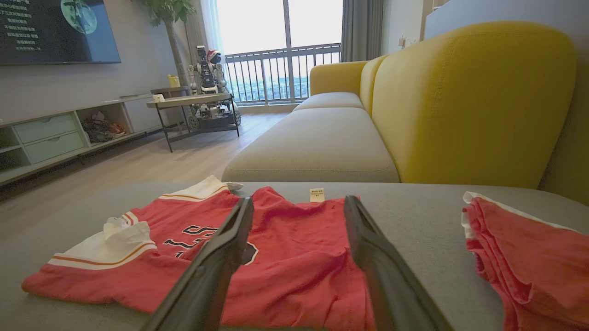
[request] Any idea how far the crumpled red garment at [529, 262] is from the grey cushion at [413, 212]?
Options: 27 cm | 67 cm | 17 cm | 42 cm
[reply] 17 cm
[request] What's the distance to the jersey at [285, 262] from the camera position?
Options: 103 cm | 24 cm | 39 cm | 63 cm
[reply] 24 cm
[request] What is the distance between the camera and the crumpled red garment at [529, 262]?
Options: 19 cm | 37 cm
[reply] 19 cm
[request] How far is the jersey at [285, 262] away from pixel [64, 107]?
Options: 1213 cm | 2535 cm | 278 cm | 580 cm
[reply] 278 cm
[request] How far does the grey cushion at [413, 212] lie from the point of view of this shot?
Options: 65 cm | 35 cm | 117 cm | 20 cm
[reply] 35 cm
